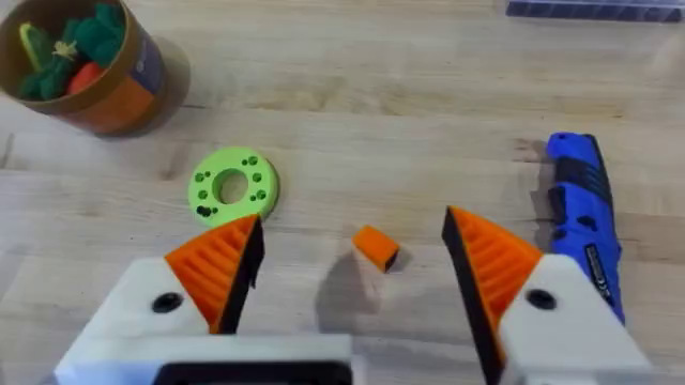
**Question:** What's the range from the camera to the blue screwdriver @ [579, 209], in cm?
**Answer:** 34.7 cm

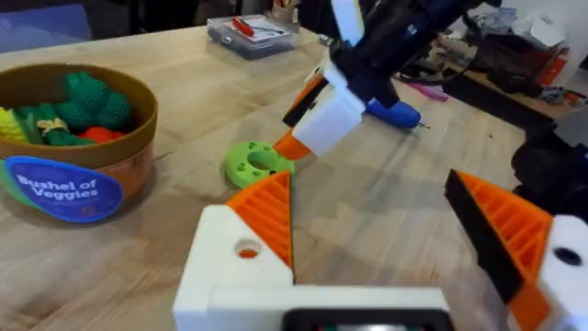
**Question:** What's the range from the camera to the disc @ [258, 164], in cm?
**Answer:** 44.3 cm

